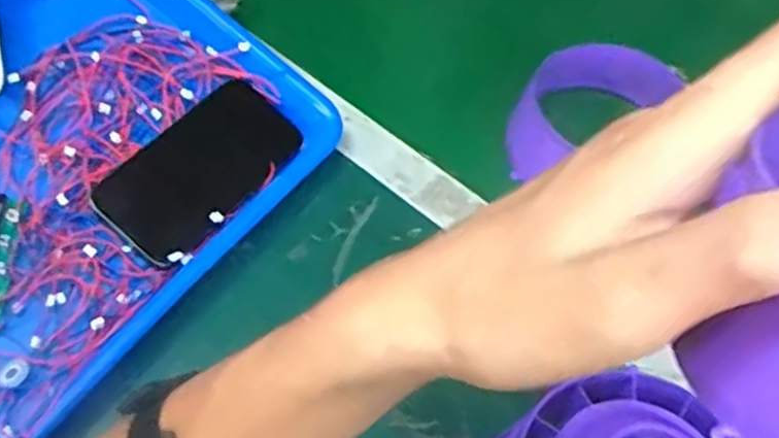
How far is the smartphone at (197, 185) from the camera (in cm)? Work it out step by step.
Edge pixels: (122, 236), (267, 98)
True size across the view ≈ 13.5 cm
Size in pixels = √((267 - 122)² + (236 - 98)²) = 200 px
Focal length ≈ 760 px
Depth = focal length × true size / size in pixels = 760 × 13.5 / 200 = 51.3 cm
